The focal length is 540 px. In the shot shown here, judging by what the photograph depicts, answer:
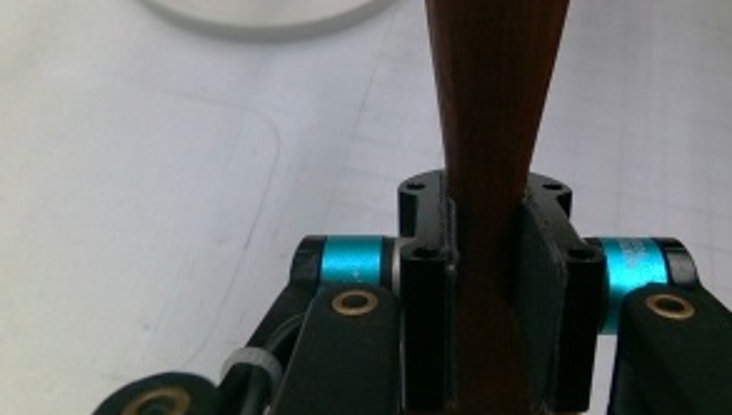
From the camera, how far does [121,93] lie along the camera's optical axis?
1.018ft

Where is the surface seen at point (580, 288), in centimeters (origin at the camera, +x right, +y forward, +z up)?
(2.8, 6.9, -1.1)

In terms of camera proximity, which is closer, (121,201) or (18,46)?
(121,201)

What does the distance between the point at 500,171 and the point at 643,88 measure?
0.268 metres

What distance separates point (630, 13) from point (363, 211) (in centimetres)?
21.7

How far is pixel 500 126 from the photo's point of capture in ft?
0.243

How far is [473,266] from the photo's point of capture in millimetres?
90

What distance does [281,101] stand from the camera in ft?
0.994

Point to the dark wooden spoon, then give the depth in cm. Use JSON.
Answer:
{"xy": [508, 53], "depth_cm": 6.8}

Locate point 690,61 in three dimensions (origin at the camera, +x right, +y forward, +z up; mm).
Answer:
(197, 306, 89)

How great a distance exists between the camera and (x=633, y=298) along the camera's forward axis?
0.065m

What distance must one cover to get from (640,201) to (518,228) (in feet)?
0.702

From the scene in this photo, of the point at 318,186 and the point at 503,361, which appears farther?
the point at 318,186

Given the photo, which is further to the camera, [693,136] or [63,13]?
[63,13]

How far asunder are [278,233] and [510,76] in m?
0.210

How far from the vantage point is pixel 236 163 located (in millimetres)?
287

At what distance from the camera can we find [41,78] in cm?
31.7

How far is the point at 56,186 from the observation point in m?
0.286
